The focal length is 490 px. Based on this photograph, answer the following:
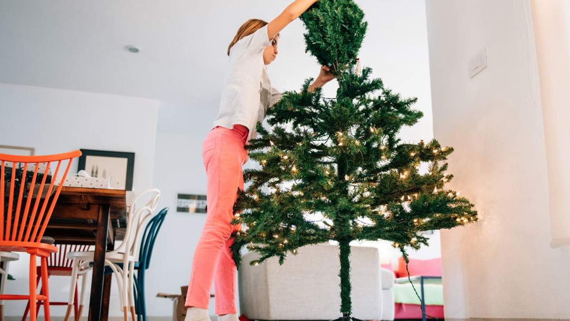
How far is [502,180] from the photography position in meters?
1.87

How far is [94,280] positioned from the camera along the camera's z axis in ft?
7.33

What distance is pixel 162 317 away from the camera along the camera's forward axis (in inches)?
237

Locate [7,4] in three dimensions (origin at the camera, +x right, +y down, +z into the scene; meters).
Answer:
(-2.24, -1.26, 3.94)

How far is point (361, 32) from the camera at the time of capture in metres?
1.93

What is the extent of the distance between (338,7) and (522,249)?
3.66 ft

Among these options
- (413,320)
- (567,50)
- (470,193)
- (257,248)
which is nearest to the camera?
(567,50)

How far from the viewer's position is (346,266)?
1.73 m

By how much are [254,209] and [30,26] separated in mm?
3541

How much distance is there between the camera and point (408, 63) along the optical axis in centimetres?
496

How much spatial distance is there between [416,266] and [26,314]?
4.64m

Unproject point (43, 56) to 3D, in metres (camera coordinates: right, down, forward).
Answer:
(-2.38, -1.03, 4.82)

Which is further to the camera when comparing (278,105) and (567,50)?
(278,105)

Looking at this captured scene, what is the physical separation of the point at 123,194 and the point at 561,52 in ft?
5.97

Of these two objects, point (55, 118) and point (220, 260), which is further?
point (55, 118)

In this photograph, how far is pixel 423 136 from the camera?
734cm

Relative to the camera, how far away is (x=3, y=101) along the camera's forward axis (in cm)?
545

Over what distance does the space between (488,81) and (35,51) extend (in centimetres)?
429

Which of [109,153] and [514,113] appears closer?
[514,113]

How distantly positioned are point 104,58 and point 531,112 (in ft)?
13.8

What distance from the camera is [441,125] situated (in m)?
2.36

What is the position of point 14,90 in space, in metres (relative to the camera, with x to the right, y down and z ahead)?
(-3.05, -0.79, 5.50)

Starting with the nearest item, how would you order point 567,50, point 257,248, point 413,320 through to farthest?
point 567,50 → point 257,248 → point 413,320
